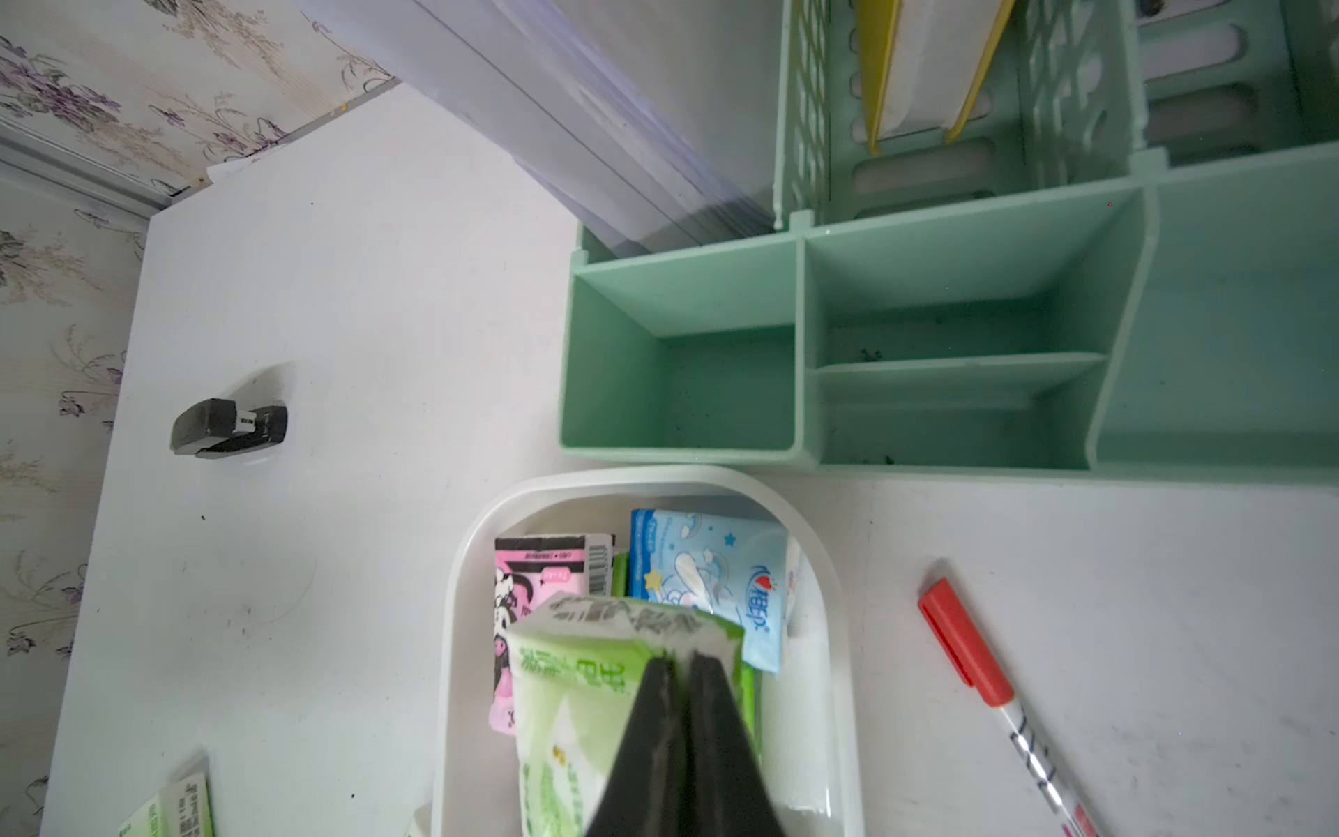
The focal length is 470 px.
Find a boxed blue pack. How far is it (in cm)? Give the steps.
Position in the image: (711, 566)
Endpoints: (629, 581), (787, 598)
Size in the image = √((787 − 629)² + (598 − 581)²) = 159 px
Physical size ≈ 6.8 cm
Distance from the camera = focal length × physical size ÷ size in the image = 470 × 6.8 ÷ 159 = 20.1 cm
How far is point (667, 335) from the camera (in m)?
0.223
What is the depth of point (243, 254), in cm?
43.6
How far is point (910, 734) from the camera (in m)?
0.182
